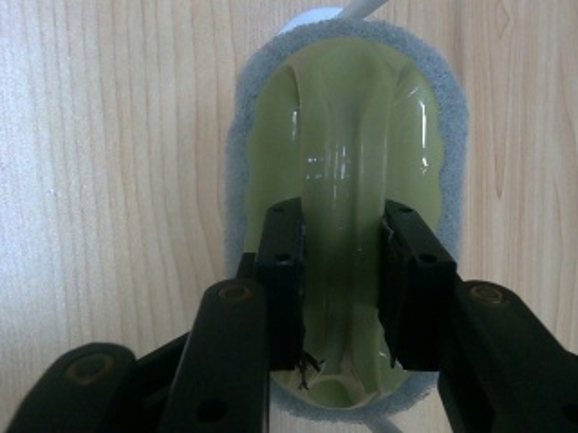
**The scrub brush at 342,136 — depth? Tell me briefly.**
Close to 3.6 inches.

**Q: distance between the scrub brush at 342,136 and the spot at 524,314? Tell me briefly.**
Looks like 2.1 inches.

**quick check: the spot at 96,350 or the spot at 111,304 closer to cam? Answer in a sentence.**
The nearer one is the spot at 96,350.

